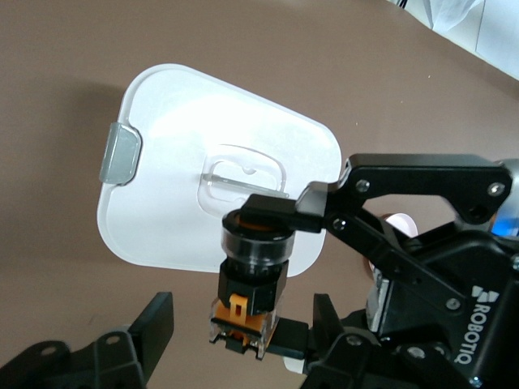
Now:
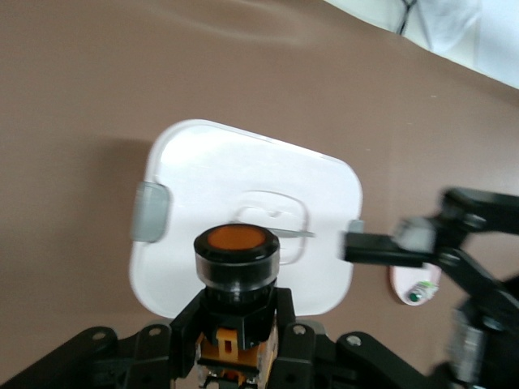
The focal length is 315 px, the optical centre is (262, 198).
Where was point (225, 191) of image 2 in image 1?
[200, 142]
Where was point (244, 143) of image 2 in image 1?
[224, 95]
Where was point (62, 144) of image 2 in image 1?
[36, 82]
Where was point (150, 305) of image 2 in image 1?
[116, 250]
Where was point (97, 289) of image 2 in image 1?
[68, 235]
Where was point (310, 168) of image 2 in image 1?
[290, 129]
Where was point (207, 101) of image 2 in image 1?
[193, 55]
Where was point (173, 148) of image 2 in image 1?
[147, 91]
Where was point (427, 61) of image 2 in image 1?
[427, 40]
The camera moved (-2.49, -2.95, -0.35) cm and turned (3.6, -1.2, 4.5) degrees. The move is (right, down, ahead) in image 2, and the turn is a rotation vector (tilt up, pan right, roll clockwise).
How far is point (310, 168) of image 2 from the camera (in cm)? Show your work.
Same point in image 1: (290, 129)
Lens distortion: small
Corrected for the turn = (290, 129) rotated by (-3.6, 1.2, -4.5) degrees = (292, 147)
Disparity in y = 147 - 168 = -21 px
Pixels from centre = 147 - 198 = -51 px
Depth = (focal length * move down - pixels from centre * move ahead) / disparity = (315 * (-2.95) - (-51) * (-0.35)) / (-21) = (-929.25 - 17.85) / (-21) = -947.1 / (-21) = 45.1 cm
